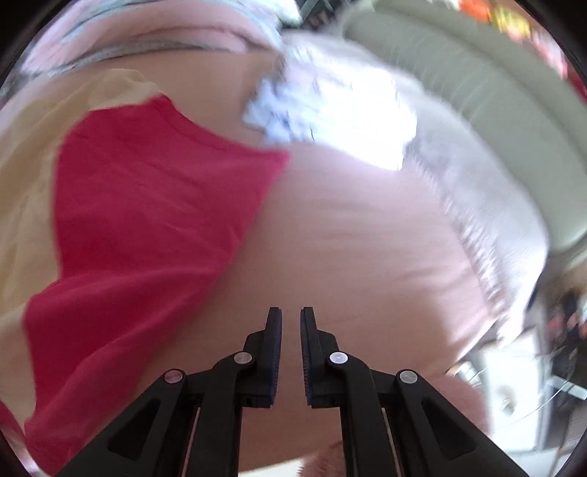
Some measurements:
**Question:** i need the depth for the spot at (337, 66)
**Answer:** 26.6 cm

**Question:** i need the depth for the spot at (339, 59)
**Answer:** 27.8 cm

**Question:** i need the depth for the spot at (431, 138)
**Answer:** 36.8 cm

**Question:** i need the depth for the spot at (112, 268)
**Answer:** 13.4 cm

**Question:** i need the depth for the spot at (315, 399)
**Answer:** 6.5 cm

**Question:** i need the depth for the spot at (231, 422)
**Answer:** 4.5 cm

